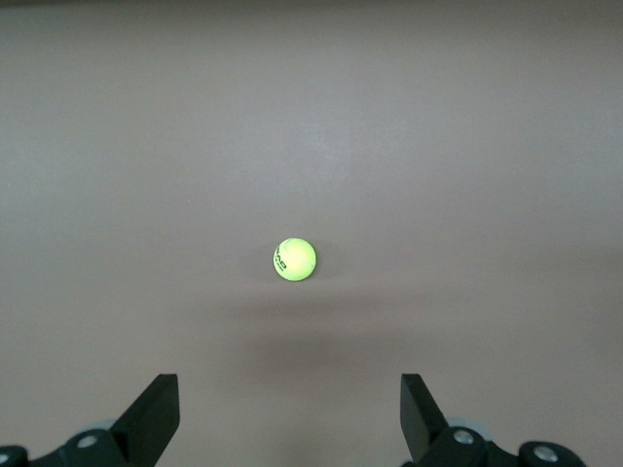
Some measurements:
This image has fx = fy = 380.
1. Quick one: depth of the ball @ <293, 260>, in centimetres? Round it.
Approximately 57 cm.
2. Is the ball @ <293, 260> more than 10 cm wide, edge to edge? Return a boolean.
False
